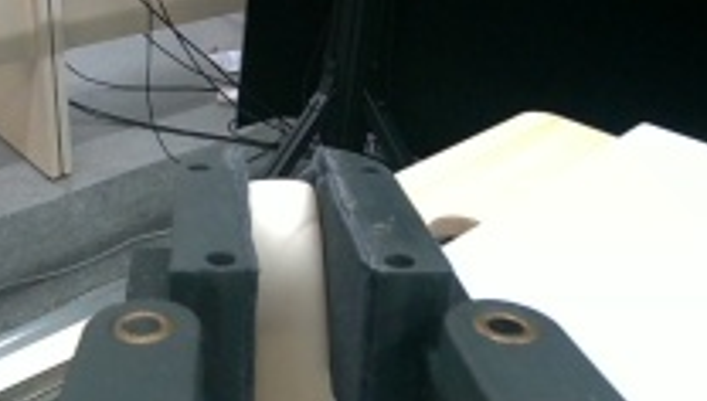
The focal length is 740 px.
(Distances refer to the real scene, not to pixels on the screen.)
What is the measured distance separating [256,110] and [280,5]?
25.4cm

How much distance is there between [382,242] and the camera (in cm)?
8.5

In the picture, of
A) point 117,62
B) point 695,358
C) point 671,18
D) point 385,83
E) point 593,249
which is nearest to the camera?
point 695,358

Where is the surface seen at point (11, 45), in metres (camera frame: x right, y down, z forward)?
(-0.726, -0.330, 1.462)

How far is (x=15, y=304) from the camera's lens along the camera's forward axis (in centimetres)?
133.2

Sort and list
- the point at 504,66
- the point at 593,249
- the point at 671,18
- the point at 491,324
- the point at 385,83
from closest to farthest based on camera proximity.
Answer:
the point at 491,324, the point at 593,249, the point at 671,18, the point at 504,66, the point at 385,83

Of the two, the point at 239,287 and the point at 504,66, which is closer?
the point at 239,287

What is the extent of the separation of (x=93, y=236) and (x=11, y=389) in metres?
1.235

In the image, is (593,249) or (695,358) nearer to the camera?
(695,358)

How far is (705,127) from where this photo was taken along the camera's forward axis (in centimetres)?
120.9

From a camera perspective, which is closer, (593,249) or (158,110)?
(593,249)

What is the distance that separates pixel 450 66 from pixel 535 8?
20.3 cm

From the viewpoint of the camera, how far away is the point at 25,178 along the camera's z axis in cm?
169.9

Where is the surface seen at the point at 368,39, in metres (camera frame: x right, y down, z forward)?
(0.026, -0.325, 1.496)

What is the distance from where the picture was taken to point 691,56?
3.891 ft

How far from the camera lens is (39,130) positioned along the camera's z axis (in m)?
1.653

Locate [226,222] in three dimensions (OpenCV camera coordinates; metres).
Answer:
(-0.016, 0.003, 0.089)

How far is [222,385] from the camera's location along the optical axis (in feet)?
0.262

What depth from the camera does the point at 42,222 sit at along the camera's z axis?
155.1cm

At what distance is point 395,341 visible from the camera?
8.1 centimetres

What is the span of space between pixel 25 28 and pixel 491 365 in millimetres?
1614

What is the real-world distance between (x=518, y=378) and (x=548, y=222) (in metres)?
0.477

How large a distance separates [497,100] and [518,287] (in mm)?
998
